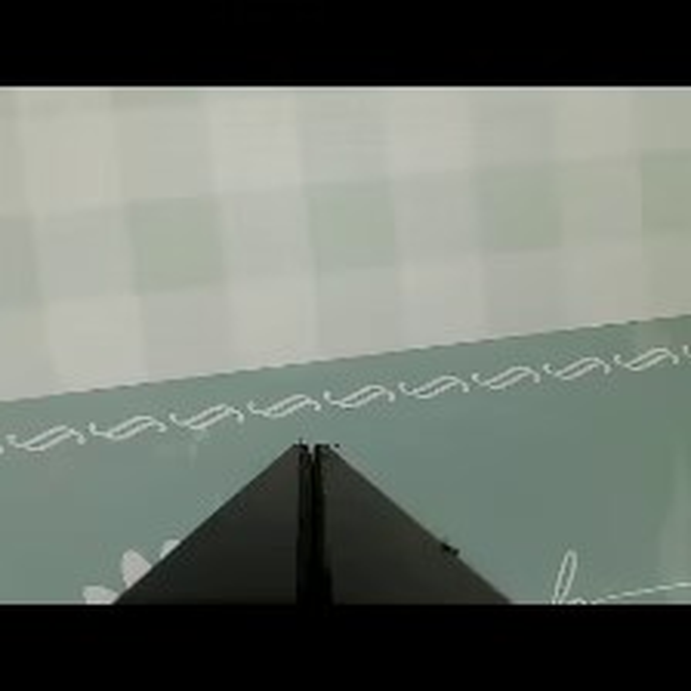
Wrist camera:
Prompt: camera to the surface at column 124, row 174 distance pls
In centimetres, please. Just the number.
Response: 31.6

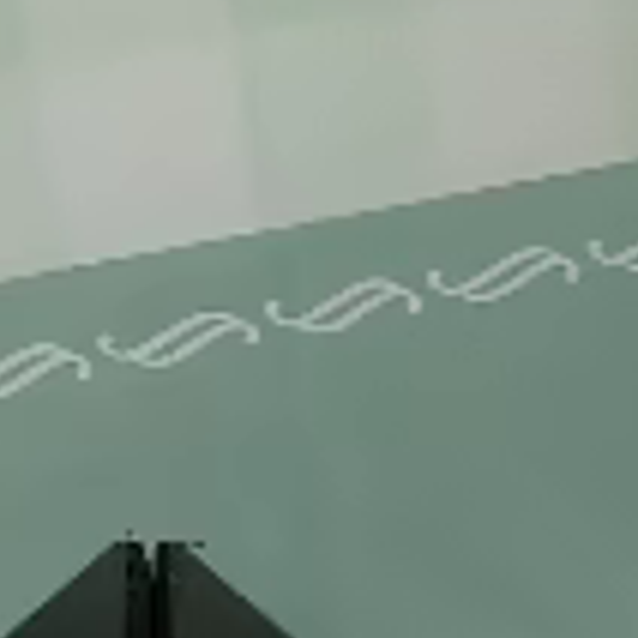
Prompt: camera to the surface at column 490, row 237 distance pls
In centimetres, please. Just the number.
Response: 30.6

